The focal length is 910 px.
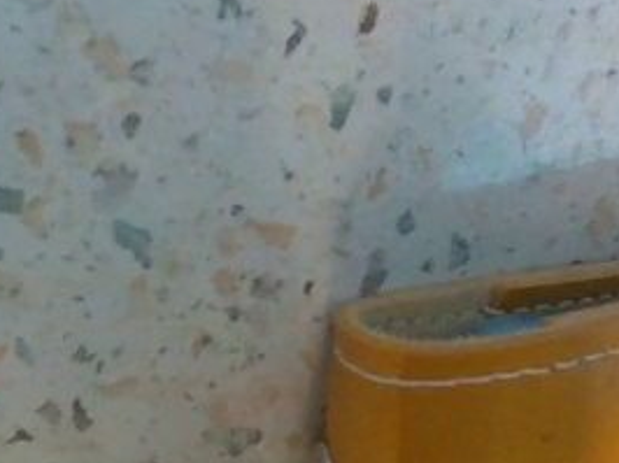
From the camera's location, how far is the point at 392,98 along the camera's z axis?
7.6 cm

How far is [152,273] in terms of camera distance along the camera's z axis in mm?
70

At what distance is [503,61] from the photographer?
81mm

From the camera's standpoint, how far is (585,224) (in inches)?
3.74

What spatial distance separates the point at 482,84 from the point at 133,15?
3.3 centimetres

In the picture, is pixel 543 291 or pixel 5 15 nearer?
pixel 5 15

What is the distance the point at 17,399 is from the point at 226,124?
0.03m

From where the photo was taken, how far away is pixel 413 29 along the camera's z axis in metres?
0.07

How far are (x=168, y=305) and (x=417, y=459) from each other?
25 millimetres

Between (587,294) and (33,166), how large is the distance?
0.191 feet

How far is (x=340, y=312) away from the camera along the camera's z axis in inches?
3.13

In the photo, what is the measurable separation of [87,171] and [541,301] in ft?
0.16

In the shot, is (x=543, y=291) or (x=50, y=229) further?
(x=543, y=291)

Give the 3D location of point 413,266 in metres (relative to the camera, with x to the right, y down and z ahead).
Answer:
(0.010, 0.003, 0.084)

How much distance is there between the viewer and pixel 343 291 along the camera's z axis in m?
0.08

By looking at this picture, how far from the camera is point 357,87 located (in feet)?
0.24

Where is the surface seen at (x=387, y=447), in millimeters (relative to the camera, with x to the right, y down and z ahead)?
(7, 18, 76)

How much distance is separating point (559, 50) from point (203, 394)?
4.5cm

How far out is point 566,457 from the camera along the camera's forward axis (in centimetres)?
8.3

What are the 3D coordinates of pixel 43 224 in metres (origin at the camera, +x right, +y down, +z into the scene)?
(-0.018, 0.000, 0.064)
